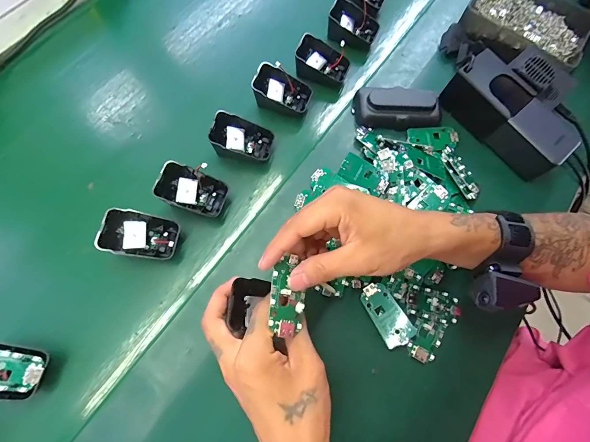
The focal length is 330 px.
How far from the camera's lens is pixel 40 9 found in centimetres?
47.9

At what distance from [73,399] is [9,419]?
0.050 metres

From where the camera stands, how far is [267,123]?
44.3cm

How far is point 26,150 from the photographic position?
488 mm

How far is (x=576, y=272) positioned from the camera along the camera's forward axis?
29.6cm

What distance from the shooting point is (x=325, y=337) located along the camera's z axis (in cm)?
35.0

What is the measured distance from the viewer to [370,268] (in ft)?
0.810

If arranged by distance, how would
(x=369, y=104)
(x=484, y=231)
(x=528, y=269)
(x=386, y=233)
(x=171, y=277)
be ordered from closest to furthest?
(x=386, y=233) < (x=484, y=231) < (x=528, y=269) < (x=171, y=277) < (x=369, y=104)

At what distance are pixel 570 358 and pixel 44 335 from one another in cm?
57.9

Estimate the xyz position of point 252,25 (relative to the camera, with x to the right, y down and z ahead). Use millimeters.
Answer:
(-60, -282, 482)

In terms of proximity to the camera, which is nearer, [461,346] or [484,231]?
[484,231]

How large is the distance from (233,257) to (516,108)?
35.6 centimetres

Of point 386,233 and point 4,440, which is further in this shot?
point 4,440

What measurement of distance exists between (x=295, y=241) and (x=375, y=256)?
0.061 meters

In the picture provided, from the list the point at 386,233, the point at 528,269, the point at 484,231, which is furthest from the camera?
the point at 528,269

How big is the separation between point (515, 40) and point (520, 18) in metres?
0.069

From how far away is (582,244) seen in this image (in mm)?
288

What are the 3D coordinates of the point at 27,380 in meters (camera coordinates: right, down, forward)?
(-0.230, 0.138, 0.301)

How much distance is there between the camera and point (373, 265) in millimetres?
246

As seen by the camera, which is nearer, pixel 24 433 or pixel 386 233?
pixel 386 233

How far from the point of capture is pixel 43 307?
0.366 metres

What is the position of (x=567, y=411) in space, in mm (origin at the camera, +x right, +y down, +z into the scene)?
(258, 181, 297)

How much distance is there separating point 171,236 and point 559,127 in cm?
45.7
